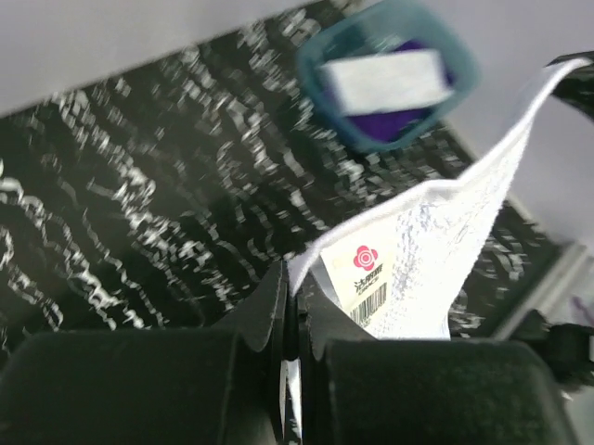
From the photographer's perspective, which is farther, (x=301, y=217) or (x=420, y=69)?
(x=420, y=69)

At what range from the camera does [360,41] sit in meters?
0.773

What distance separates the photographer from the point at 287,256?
0.568 metres

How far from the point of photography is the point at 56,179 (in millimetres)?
512

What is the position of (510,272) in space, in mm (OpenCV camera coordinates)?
(403, 88, 680)

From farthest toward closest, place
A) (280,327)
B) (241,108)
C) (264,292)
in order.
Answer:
1. (241,108)
2. (264,292)
3. (280,327)

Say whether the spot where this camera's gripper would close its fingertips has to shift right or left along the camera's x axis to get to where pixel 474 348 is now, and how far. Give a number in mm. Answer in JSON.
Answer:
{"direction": "right", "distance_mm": 18}

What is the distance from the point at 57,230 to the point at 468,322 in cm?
65.5

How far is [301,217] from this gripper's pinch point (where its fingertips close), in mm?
449

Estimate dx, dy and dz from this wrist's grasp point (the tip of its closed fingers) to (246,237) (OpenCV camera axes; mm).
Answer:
(-78, -1, 411)

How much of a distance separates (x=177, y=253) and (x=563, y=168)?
730 millimetres

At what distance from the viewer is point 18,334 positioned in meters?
0.440

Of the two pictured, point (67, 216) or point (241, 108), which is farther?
point (241, 108)

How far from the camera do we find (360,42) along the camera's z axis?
0.773 m

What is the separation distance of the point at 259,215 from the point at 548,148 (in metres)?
0.581

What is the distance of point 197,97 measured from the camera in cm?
61.8

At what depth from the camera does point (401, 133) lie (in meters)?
0.690

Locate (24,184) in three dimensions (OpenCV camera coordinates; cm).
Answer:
(-38.1, -5.7, 49.8)

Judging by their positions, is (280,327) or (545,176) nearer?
(280,327)

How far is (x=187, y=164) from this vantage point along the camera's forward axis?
0.574 metres

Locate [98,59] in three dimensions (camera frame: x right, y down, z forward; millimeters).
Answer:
(-308, -257, 552)

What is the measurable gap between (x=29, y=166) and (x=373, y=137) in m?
0.550

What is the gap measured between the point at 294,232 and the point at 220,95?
10.87 inches

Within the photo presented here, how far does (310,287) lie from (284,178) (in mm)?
513

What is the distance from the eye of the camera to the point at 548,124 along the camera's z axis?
26.68 inches

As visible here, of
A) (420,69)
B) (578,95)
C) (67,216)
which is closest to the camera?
(578,95)

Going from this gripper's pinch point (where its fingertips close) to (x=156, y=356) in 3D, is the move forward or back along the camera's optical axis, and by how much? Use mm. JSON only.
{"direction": "back", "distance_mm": 117}
